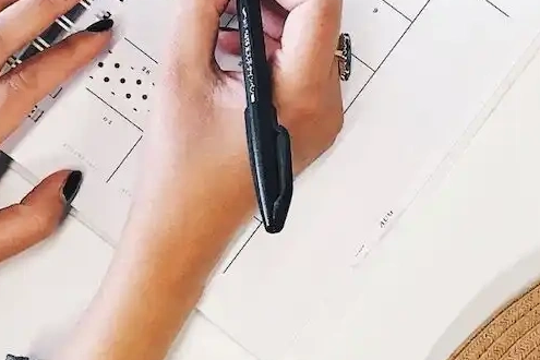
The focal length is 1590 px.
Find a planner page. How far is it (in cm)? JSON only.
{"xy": [393, 16], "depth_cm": 69.6}
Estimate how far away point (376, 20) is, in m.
0.70
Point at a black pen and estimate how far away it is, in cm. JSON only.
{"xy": [261, 99], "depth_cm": 65.2}
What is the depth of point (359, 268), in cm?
69.1
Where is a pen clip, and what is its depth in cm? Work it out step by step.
Location: (283, 180)
Opposite edges: (279, 231), (283, 124)
Span in the image = sqrt((283 - 279)**2 + (231 - 124)**2) = 107 px
Real span ~ 4.4 cm
Distance from the camera = focal length * real span / span in the image = 1590 * 4.4 / 107 = 65.4 cm
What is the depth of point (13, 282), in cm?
69.9
